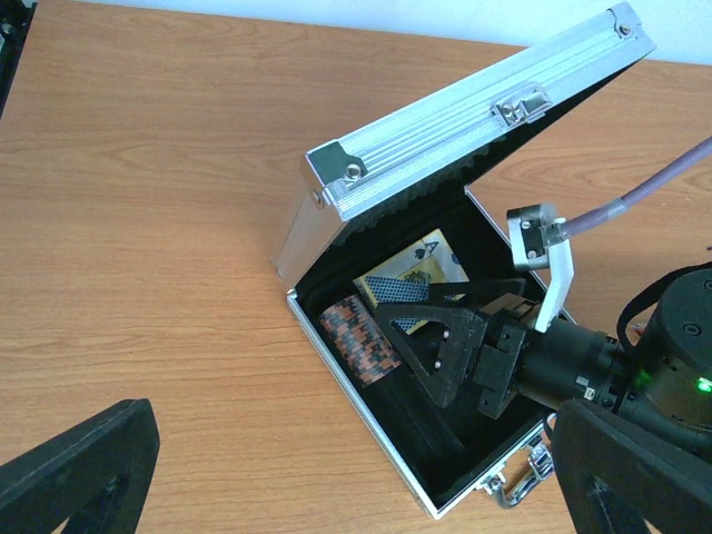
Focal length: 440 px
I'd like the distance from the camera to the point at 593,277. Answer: About 17.7 in from the camera.
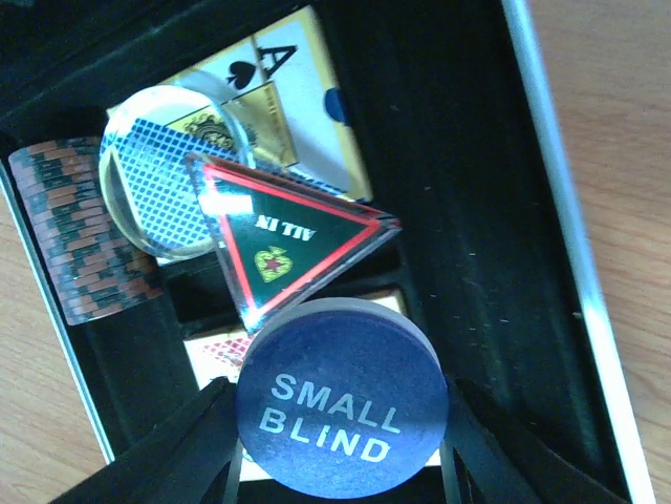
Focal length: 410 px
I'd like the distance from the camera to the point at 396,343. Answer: About 3.4 in from the camera.
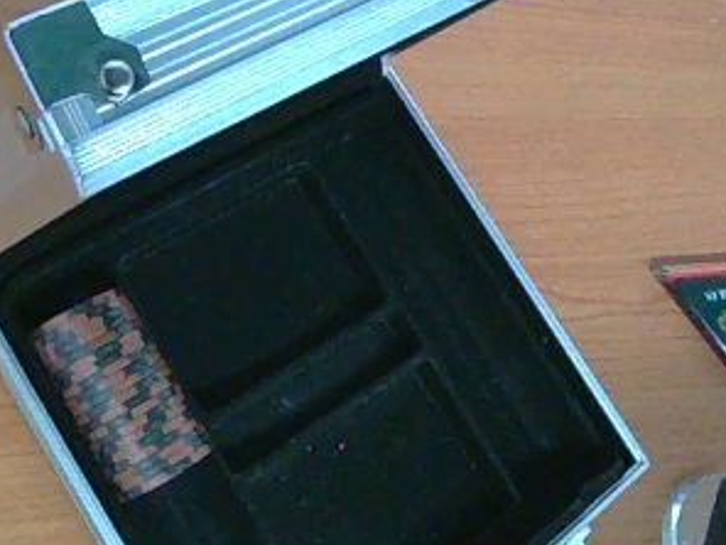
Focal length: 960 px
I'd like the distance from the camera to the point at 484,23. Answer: About 19.5 in from the camera.
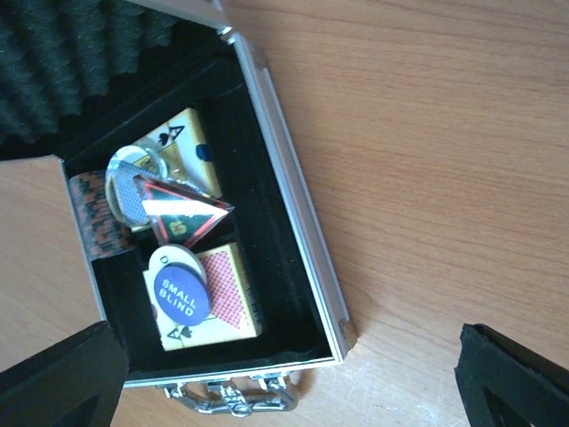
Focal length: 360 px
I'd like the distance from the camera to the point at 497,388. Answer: About 3.0 in from the camera.
